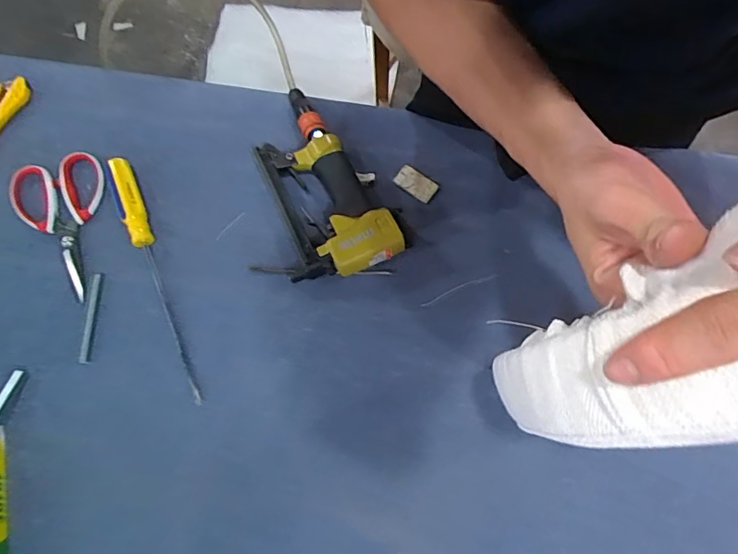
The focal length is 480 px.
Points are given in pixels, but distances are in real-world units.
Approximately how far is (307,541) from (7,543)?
0.287 m

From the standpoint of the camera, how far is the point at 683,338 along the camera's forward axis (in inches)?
6.08

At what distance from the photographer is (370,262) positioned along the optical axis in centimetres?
54.6

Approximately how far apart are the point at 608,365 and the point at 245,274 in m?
0.439

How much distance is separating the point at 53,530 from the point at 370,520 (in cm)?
30.3

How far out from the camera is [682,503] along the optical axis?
1.544ft

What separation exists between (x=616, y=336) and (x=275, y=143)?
527 mm

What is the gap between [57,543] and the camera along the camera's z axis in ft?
1.538

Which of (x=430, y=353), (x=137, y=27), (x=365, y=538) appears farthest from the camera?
(x=137, y=27)

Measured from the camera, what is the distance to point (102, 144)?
2.045 feet

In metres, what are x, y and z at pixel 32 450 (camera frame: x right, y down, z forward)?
(-0.347, 0.179, 0.509)

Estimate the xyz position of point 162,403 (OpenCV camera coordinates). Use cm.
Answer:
(-21.4, 13.2, 50.5)

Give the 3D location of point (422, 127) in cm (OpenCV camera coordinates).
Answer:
(6.8, -19.0, 60.4)

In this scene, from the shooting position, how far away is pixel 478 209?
577mm

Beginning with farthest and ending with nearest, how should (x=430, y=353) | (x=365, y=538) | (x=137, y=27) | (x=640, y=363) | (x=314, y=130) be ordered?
(x=137, y=27) → (x=314, y=130) → (x=430, y=353) → (x=365, y=538) → (x=640, y=363)

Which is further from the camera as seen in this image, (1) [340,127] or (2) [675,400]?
(1) [340,127]

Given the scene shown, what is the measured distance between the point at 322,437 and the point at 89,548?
0.792 ft

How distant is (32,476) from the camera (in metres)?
0.497

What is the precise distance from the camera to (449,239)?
56.9 centimetres

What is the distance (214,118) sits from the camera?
2.108 ft

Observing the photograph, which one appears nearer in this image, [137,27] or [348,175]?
[348,175]

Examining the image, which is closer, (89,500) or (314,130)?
(89,500)

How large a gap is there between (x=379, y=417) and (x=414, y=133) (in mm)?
349
